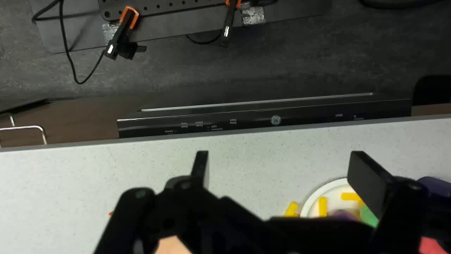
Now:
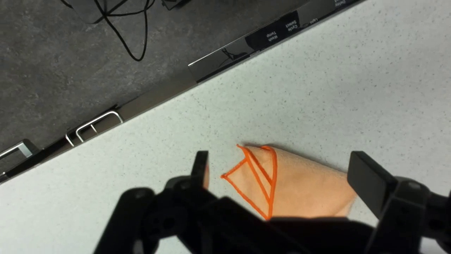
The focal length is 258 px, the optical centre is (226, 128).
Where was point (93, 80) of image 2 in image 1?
[31, 64]
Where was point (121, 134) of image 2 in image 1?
[38, 157]
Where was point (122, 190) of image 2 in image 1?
[18, 200]
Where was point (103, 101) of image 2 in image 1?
[34, 87]
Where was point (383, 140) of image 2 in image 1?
hidden
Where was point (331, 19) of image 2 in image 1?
[216, 136]
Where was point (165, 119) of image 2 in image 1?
[80, 157]
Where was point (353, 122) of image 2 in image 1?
hidden
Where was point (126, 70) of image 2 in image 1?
[71, 69]
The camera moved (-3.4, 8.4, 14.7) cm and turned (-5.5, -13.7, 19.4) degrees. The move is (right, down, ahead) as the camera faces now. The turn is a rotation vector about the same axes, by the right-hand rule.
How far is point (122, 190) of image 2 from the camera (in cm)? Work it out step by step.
In image 1: (18, 200)
Lens distortion: small
Without the rotation = (18, 200) rotated by (5.5, 13.7, -19.4) degrees = (133, 212)
Disparity in y = 212 - 190 = 22 px
Pixels from centre = 212 - 128 = 84 px
Depth = (focal length * move down - pixels from centre * move ahead) / disparity = (258 * 8.4 - 84 * 14.7) / 22 = (2167.2 - 1234.8) / 22 = 932.4 / 22 = 42.4 cm
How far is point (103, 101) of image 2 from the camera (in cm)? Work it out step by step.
In image 1: (34, 87)
Lens distortion: small
Without the rotation = (34, 87) rotated by (5.5, 13.7, -19.4) degrees = (109, 118)
Disparity in y = 118 - 101 = 17 px
Pixels from centre = 118 - 128 = -10 px
Depth = (focal length * move down - pixels from centre * move ahead) / disparity = (258 * 8.4 - (-10) * 14.7) / 17 = (2167.2 - (-147)) / 17 = 2314.2 / 17 = 136.1 cm
